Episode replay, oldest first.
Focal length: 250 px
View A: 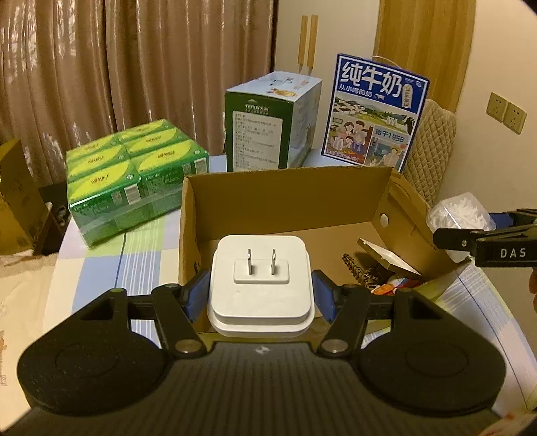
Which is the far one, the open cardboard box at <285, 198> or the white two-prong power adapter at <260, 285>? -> It would be the open cardboard box.
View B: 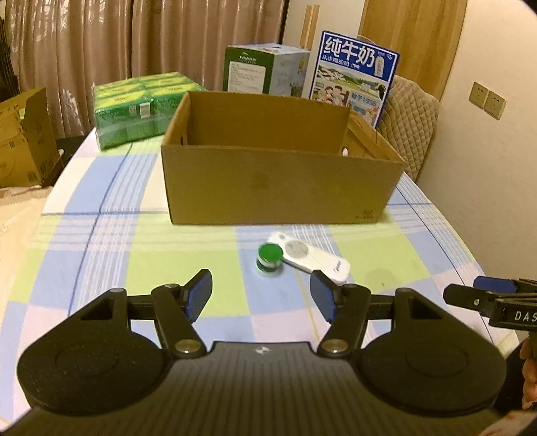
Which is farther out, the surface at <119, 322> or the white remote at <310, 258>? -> My answer is the white remote at <310, 258>.
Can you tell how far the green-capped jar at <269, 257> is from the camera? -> About 28.9 cm.
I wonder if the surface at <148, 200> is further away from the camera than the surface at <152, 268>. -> Yes
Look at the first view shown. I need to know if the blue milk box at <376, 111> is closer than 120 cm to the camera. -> Yes
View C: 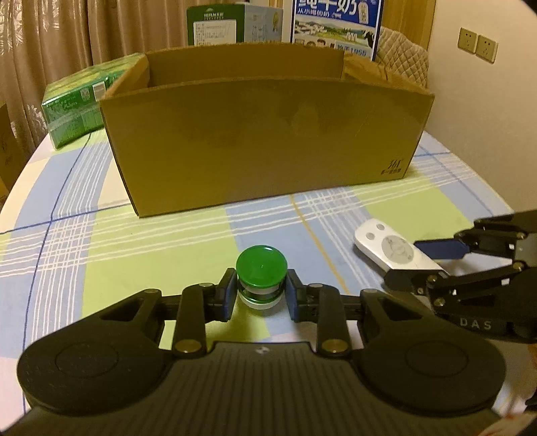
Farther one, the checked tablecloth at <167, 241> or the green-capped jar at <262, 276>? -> The checked tablecloth.
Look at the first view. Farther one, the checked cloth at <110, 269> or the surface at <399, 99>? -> The surface at <399, 99> is the more distant one.
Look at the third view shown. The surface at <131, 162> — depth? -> Roughly 18.9 cm from the viewpoint.
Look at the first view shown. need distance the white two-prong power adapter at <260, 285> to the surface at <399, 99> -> I'd say 55.8 cm.
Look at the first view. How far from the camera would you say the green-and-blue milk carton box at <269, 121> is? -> I'd estimate 40.1 cm.
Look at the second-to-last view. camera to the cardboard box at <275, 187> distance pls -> I'd estimate 31.9 cm.
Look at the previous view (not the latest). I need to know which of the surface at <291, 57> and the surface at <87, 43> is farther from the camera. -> Probably the surface at <87, 43>.
